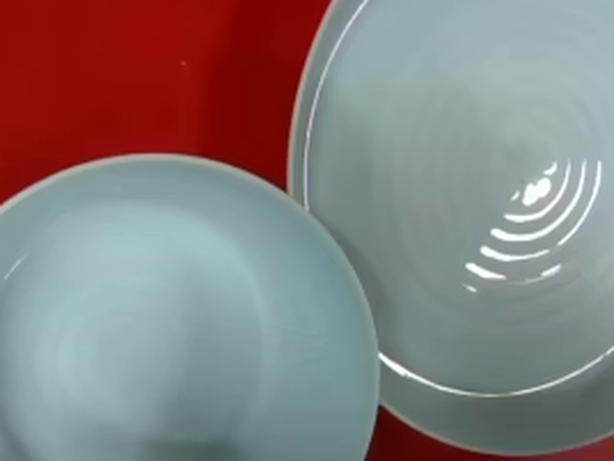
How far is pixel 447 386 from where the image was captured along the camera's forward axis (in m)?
0.260

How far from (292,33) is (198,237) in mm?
68

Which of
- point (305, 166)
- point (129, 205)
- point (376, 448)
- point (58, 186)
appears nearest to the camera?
point (58, 186)

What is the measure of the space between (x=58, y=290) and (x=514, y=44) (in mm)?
165

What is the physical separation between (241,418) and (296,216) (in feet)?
0.246

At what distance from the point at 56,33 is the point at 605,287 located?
0.675 feet

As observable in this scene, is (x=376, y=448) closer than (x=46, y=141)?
No

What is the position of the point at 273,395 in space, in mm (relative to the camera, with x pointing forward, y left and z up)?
(224, 10, -50)

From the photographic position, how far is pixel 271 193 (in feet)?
0.599

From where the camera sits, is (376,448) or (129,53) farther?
(376,448)

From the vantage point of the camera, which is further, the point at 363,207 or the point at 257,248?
the point at 363,207

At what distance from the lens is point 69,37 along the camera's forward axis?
20.6cm

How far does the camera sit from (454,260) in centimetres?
25.8

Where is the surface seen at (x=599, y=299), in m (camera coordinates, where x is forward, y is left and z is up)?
(0.283, -0.101, -0.025)

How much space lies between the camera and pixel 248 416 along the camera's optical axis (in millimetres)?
227

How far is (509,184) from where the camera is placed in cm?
26.4

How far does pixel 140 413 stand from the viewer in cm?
22.0

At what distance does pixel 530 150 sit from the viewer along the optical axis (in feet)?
0.873

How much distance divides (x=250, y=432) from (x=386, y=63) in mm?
121

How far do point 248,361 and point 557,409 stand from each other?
114 millimetres

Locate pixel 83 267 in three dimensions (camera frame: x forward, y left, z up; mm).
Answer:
(209, 65, -10)

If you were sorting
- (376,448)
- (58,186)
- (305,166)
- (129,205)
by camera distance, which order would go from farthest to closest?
(376,448)
(305,166)
(129,205)
(58,186)

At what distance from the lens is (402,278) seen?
0.251 meters
